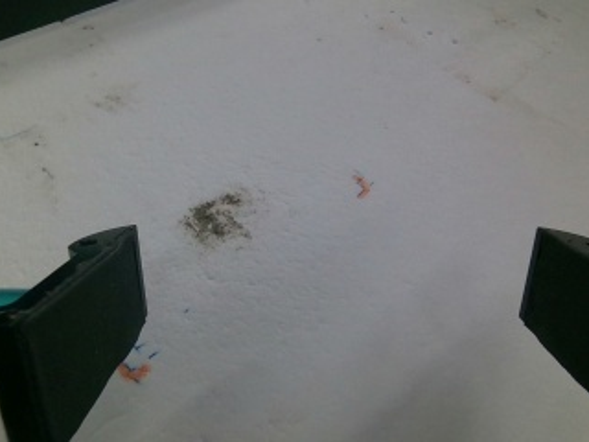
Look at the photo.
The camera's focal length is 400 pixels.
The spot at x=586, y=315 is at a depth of eight centimetres.
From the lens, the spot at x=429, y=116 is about eighteen centimetres away.
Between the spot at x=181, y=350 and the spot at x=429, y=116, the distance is fourteen centimetres.
